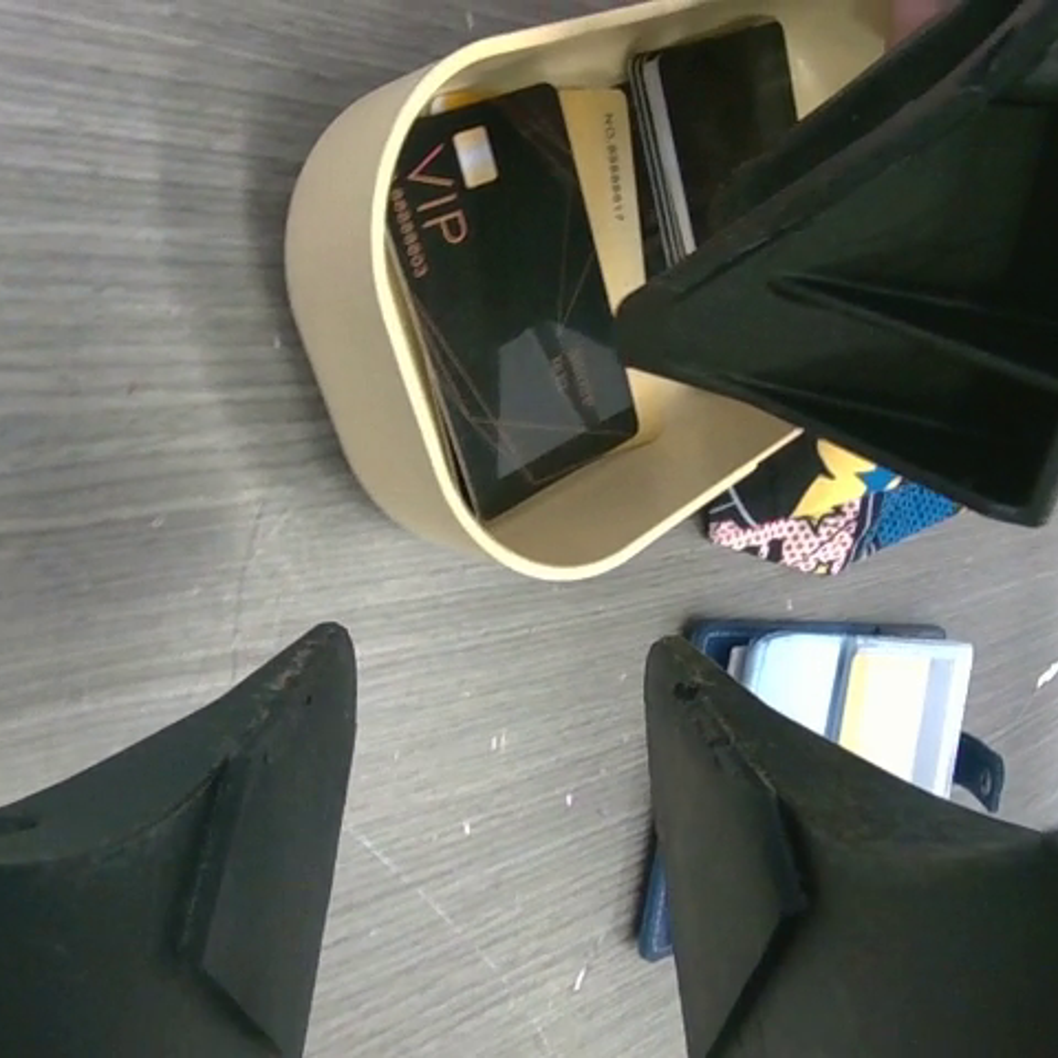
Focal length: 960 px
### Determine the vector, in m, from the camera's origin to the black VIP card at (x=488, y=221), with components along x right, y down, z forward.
(-0.005, -0.068, 0.205)

